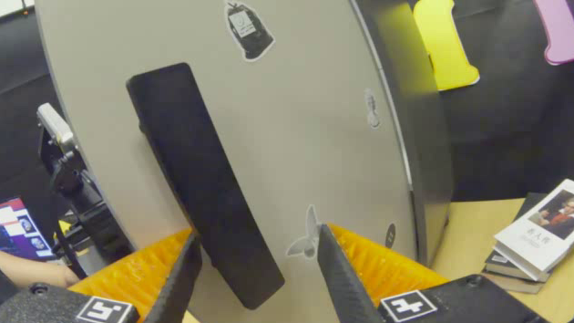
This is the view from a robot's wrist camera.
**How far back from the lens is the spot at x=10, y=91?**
89.2 cm

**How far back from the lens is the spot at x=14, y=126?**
91.0 cm

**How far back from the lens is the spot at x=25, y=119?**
96.6 cm

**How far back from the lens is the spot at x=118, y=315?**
6.5 cm

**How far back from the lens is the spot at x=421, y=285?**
9.2 cm

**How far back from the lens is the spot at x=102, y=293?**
7.9 cm

